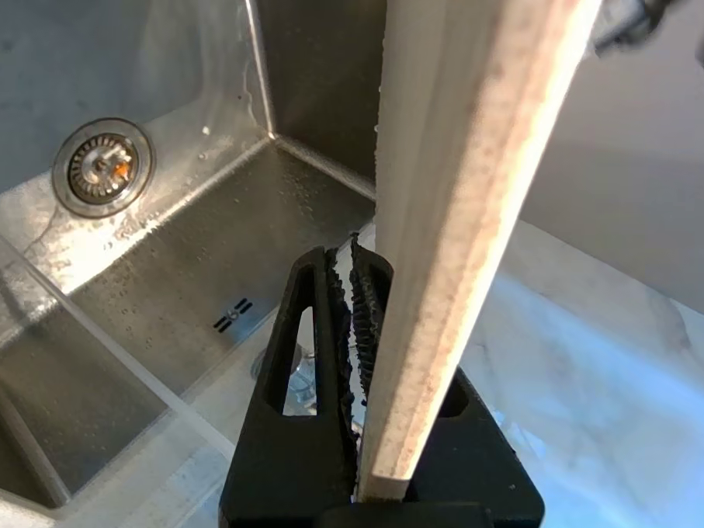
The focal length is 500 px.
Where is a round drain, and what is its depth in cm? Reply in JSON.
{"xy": [102, 168], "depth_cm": 54.0}
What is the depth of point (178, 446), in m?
0.524
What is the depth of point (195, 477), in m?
0.538
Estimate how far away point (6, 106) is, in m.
0.434
